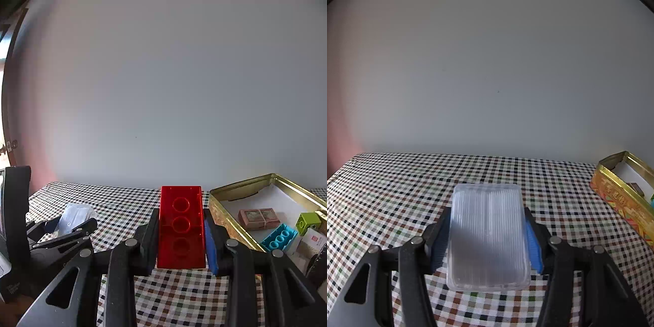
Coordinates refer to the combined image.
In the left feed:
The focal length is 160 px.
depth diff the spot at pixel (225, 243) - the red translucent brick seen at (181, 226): -3.8 centimeters.
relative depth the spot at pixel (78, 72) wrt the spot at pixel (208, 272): 19.1 centimeters.
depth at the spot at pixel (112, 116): 36.9 centimeters.
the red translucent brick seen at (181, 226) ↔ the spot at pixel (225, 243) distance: 4.3 centimeters.
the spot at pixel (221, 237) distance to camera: 7.8 centimeters.
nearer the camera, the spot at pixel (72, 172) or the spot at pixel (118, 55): The spot at pixel (118, 55).
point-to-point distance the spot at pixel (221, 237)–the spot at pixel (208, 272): 13.0 centimeters.
